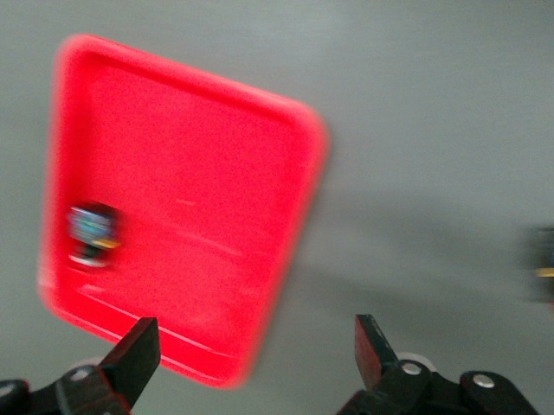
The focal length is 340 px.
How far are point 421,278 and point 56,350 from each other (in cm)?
50.9

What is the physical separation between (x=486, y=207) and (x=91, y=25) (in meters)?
0.420

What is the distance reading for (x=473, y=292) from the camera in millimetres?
323

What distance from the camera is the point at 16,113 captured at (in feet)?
1.264

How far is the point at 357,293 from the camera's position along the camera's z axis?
35.1cm

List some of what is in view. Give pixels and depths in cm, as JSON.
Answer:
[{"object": "dark button", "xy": [93, 236], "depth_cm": 36.9}]

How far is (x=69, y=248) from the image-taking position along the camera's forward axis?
15.83 inches

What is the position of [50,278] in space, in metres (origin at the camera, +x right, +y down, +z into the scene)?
(-0.281, 0.083, 0.408)

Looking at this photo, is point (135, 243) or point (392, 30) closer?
point (392, 30)

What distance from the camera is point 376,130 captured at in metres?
0.302

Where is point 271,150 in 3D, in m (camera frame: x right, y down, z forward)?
(-0.008, -0.059, 0.328)

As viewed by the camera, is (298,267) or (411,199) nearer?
(411,199)

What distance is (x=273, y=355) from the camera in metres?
0.397

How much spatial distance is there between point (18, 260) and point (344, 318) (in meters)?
0.436

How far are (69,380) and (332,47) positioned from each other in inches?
11.56

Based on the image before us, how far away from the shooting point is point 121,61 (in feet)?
1.060

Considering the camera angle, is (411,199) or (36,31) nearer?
(411,199)

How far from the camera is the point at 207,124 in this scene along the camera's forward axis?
33.6 cm
